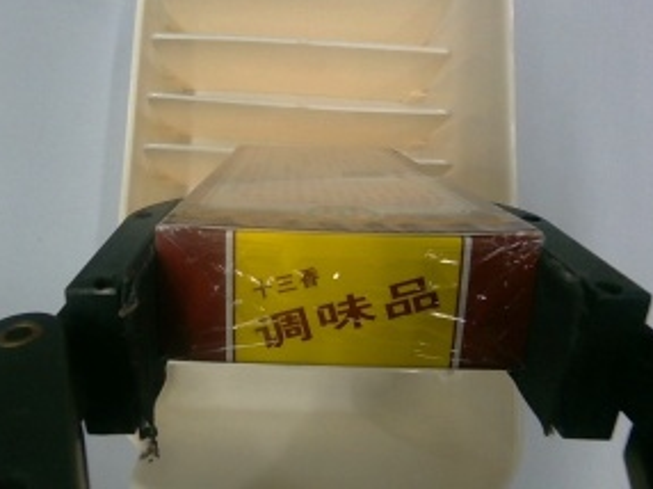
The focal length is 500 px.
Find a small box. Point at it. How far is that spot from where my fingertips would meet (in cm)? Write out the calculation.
Where the fingertips would meet: at (319, 243), depth: about 11.2 cm
Small box: at (339, 263), depth: about 7.5 cm
Ahead = object depth - fingertip depth = 7.5 - 11.2 = -3.7 cm
Right of the fingertips: about 0.0 cm
Down from the fingertips: about 0.1 cm
Total distance = sqrt(ahead^2 + right^2 + down^2) = sqrt((-3.7)^2 + 0.0^2 + 0.1^2) = 3.7 cm
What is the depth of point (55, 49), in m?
0.262
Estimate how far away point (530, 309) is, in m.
0.079
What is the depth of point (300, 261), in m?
0.076
